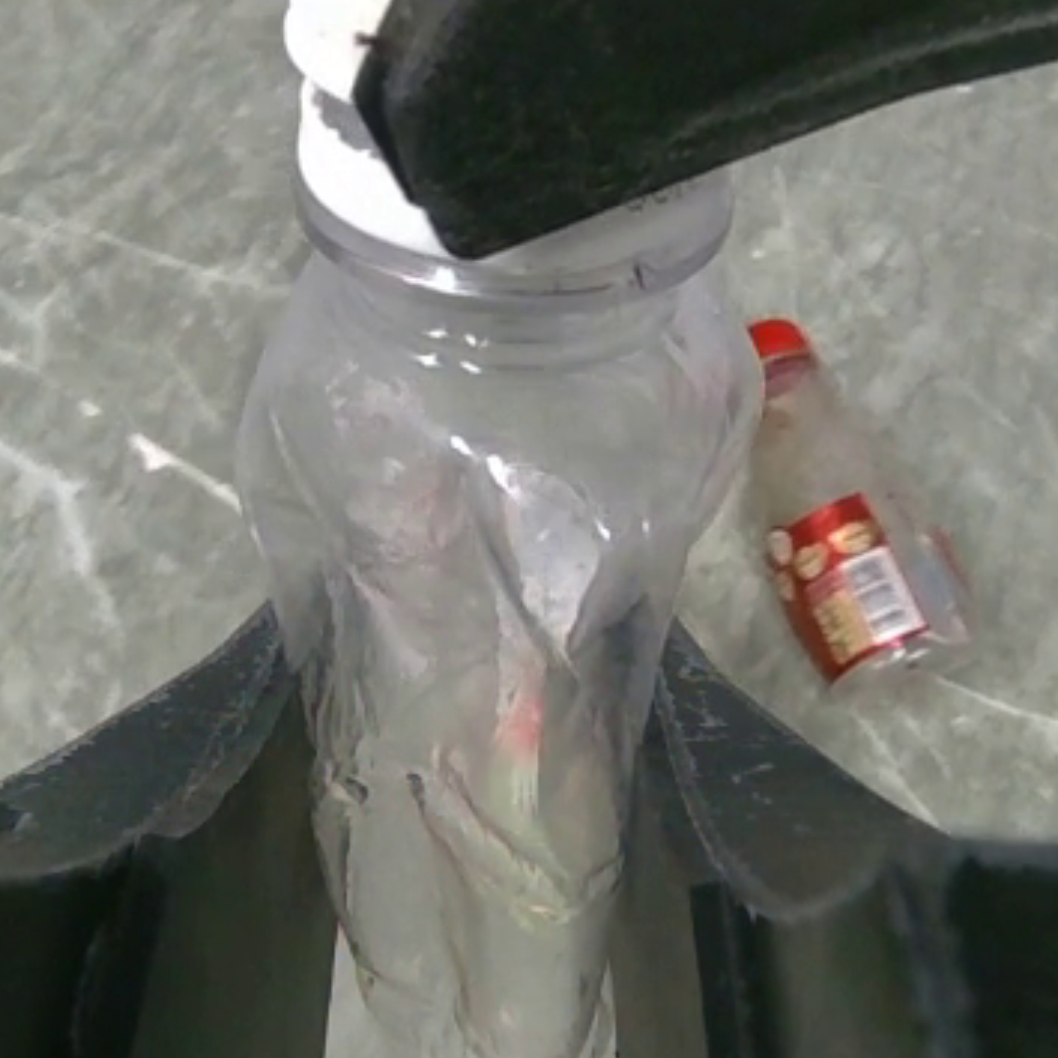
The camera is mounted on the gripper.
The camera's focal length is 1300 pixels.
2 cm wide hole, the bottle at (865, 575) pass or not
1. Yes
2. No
2
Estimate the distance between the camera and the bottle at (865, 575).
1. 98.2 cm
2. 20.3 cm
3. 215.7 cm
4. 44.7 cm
4
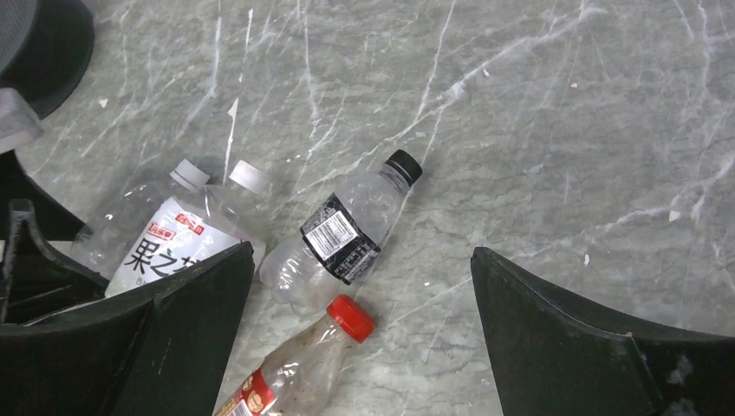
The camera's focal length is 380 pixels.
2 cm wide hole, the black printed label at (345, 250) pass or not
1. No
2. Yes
1
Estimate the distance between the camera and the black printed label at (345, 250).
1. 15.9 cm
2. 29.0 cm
2
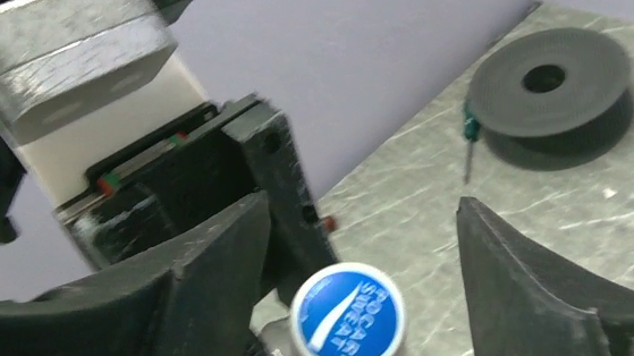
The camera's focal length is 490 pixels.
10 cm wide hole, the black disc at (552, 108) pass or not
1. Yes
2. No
2
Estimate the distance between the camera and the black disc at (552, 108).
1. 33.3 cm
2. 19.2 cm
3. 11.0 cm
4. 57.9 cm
4
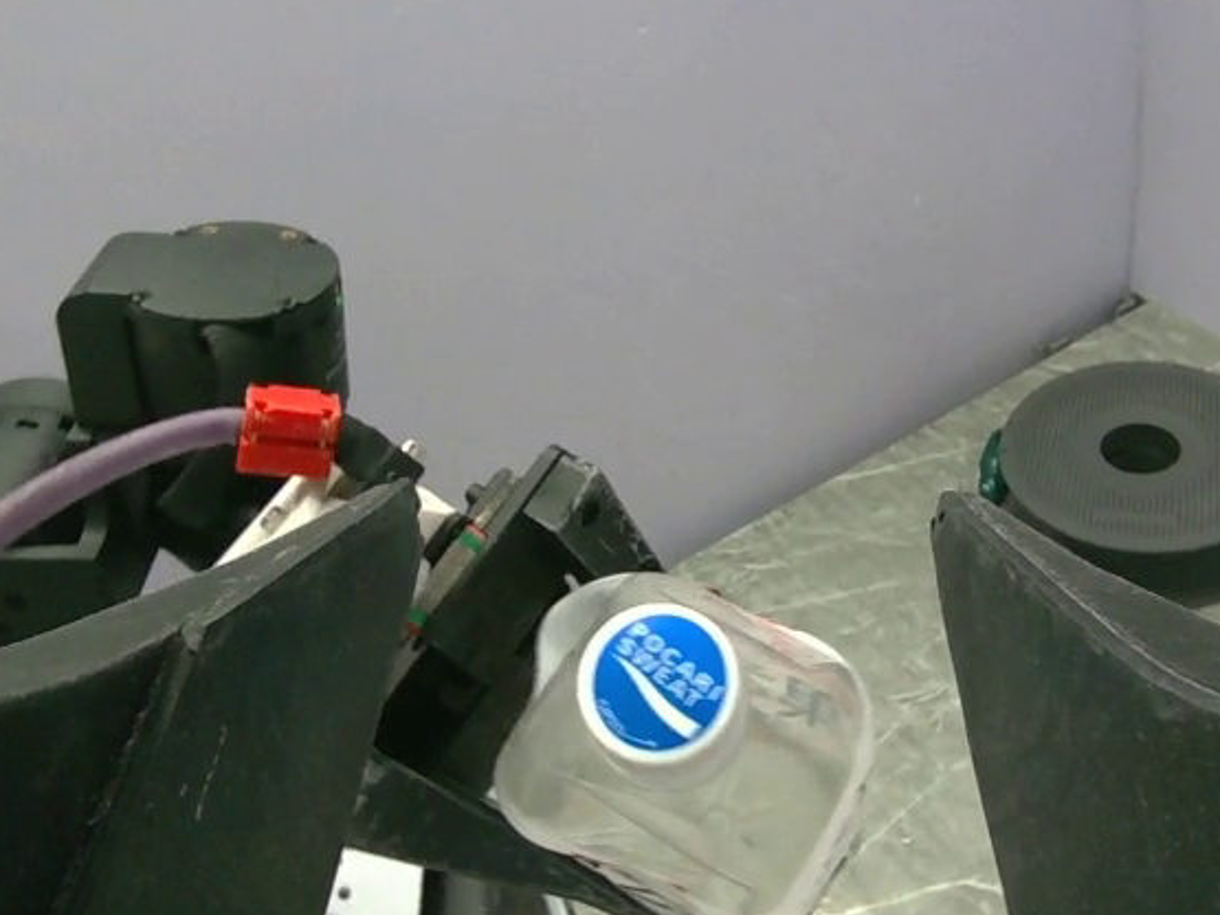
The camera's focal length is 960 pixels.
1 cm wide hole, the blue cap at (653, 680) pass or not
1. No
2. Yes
1
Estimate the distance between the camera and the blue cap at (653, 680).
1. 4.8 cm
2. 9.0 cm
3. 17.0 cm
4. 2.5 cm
3
